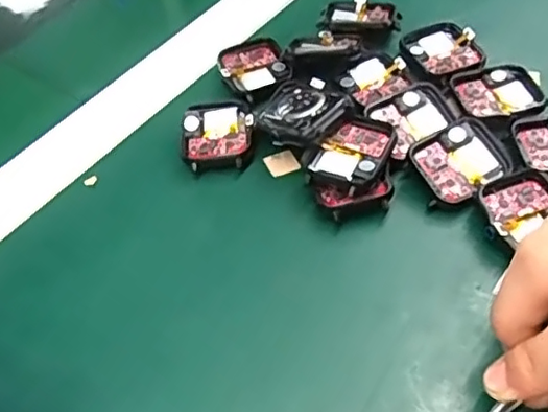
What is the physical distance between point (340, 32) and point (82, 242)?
192 mm

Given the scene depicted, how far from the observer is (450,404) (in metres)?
0.236

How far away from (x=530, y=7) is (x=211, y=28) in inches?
7.83

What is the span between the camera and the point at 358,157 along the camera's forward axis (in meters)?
0.297

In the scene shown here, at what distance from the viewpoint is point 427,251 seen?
0.918 feet

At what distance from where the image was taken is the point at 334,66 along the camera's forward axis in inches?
13.68

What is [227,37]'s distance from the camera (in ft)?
1.307

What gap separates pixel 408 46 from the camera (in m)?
0.365

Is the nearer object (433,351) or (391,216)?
(433,351)

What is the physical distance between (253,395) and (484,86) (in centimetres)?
19.9

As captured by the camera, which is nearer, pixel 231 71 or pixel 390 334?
pixel 390 334

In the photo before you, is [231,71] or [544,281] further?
[231,71]

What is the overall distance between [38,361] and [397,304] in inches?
5.99

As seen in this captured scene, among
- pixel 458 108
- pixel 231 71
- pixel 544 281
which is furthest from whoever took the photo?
pixel 231 71

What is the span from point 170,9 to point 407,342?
2.646 ft

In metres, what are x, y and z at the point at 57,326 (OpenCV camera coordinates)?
(-0.093, 0.052, 0.270)

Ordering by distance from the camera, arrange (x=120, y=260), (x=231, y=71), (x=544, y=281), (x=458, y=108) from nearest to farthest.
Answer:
(x=544, y=281), (x=120, y=260), (x=458, y=108), (x=231, y=71)

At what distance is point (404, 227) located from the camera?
0.945 ft

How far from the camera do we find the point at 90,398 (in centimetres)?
24.9

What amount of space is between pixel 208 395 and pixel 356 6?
0.258 meters

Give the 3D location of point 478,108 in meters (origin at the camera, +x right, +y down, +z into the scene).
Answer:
(0.106, -0.050, 0.325)

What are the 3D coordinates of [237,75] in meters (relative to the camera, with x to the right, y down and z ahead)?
(-0.021, -0.075, 0.360)

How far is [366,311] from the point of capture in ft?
0.859
